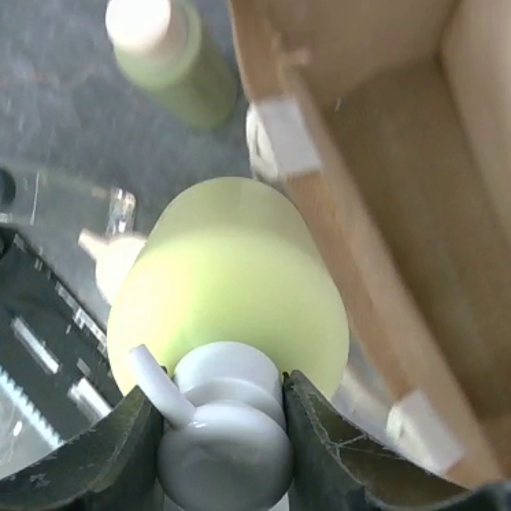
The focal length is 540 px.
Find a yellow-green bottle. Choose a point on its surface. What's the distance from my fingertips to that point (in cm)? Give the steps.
Where the fingertips would meet: pixel (226, 387), depth ≈ 14.9 cm
Yellow-green bottle: pixel (167, 56), depth ≈ 37.0 cm
Ahead = object depth − fingertip depth = 37.0 − 14.9 = 22.1 cm
Right of the fingertips ≈ -4.3 cm
Down from the fingertips ≈ -20.4 cm
Total distance = √(ahead² + right² + down²) = √(22.1² + (-4.3)² + (-20.4)²) = 30.4 cm
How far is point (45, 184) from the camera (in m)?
0.380
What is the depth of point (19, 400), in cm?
57.7
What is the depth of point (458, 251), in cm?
46.5
